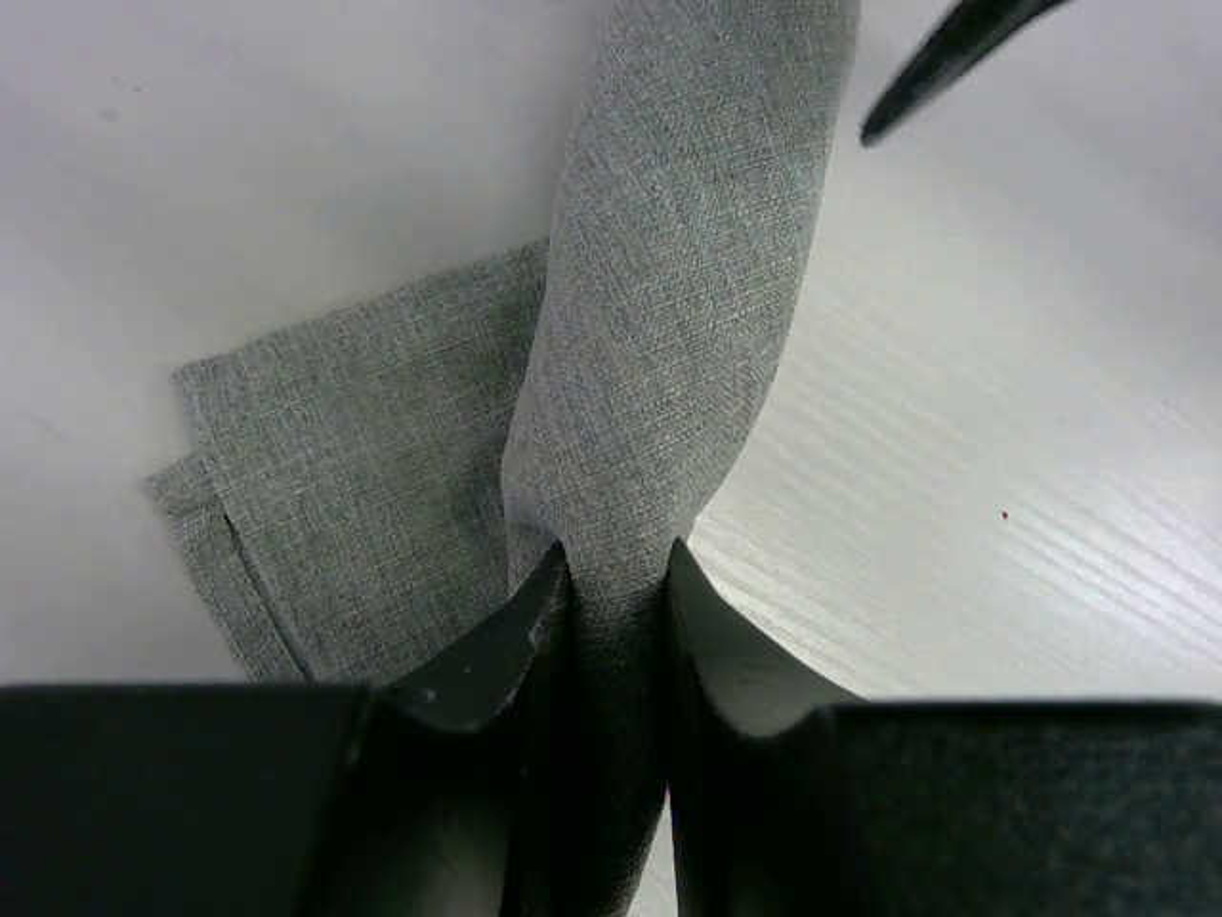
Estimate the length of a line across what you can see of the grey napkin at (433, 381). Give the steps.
Actual size ≈ 9.7 cm
Edge pixels: (267, 337), (732, 462)
Size in pixels = √((732 - 267)² + (462 - 337)²) = 482 px
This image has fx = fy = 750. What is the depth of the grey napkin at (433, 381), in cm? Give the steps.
Depth = focal length × actual size / size in pixels = 750 × 9.7 / 482 = 15.1 cm
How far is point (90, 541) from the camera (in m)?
0.137
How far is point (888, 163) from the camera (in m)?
0.207
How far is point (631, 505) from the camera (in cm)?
12.5
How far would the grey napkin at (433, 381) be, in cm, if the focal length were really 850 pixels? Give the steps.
Depth = focal length × actual size / size in pixels = 850 × 9.7 / 482 = 17.1 cm
